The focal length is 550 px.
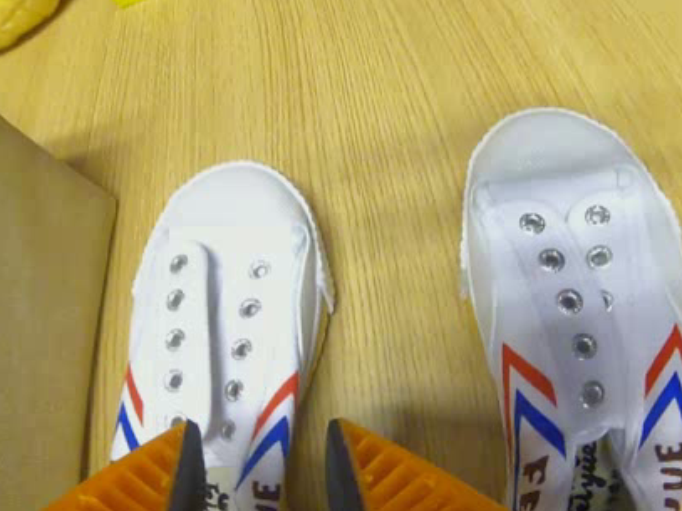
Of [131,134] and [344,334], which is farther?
[131,134]

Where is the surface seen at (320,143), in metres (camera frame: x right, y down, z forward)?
(-0.010, -0.067, 0.282)

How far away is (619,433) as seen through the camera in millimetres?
149

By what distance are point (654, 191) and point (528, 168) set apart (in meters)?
0.051

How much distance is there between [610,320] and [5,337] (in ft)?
0.771

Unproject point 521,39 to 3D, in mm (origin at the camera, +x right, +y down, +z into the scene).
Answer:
(107, -136, 278)

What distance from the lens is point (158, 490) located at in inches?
4.21

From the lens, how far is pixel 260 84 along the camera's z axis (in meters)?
0.313

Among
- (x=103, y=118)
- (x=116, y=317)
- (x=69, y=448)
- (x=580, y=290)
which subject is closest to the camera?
(x=580, y=290)

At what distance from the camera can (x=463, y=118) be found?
265 mm

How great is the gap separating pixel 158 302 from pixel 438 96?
0.600 ft

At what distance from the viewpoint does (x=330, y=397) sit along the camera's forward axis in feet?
0.731

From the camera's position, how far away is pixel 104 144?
0.329m

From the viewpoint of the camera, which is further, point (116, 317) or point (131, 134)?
point (131, 134)

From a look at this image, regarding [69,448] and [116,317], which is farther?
[116,317]

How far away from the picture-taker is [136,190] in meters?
0.303

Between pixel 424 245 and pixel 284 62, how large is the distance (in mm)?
165

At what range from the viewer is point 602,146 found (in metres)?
0.195

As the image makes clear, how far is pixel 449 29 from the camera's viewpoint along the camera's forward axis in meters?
0.295

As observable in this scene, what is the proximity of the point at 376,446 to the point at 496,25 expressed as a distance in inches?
10.65

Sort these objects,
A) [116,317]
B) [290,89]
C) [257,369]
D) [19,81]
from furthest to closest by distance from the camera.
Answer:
[19,81] → [290,89] → [116,317] → [257,369]

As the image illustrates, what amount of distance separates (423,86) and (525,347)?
178 mm

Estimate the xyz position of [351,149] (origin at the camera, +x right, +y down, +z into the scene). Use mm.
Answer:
(6, -61, 275)
